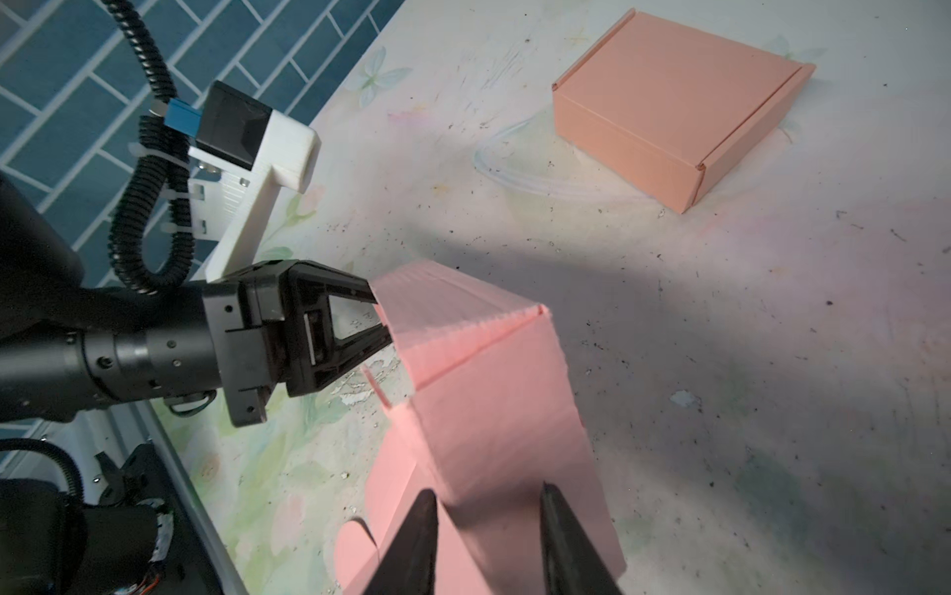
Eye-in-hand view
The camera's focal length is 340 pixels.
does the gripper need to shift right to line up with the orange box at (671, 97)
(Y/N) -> Y
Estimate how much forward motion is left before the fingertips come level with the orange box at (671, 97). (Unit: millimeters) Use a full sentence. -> For the fingertips to be even with the orange box at (671, 97), the arm must advance 235 mm.
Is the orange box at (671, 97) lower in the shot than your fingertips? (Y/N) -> N.
